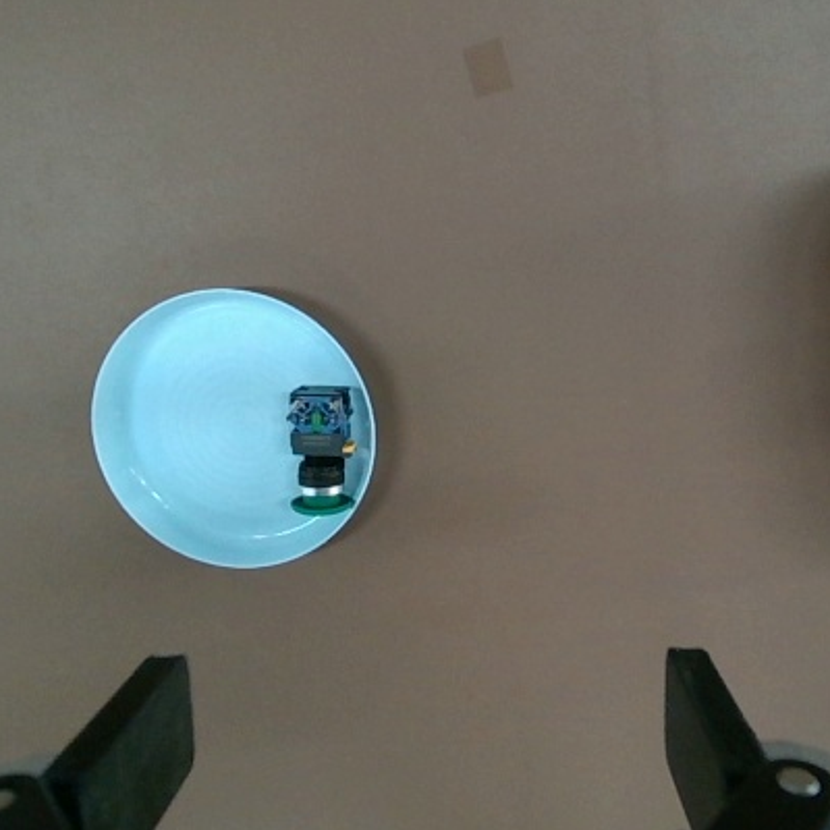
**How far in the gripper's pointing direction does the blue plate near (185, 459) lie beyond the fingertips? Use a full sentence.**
Looking down the gripper's axis, the fingertips are behind the blue plate near (185, 459) by 36.6 cm.

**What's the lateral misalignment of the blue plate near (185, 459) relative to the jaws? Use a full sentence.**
Laterally, the blue plate near (185, 459) lies away from the gripper tips by 18.8 cm to the left.

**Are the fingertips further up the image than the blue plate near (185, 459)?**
No.

